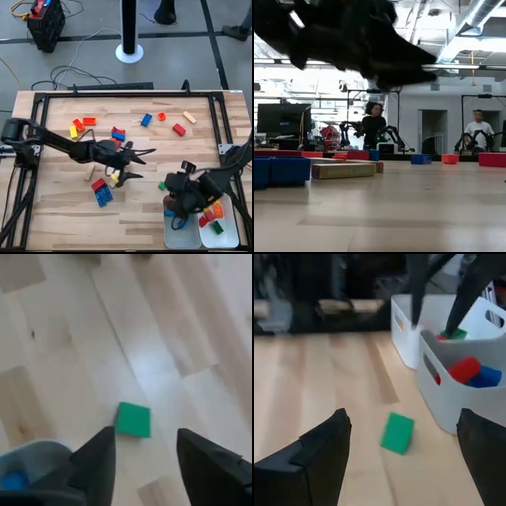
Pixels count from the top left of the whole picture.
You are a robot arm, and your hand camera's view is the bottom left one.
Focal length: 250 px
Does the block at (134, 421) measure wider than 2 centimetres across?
yes

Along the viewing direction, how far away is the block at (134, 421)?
Roughly 0.237 metres.

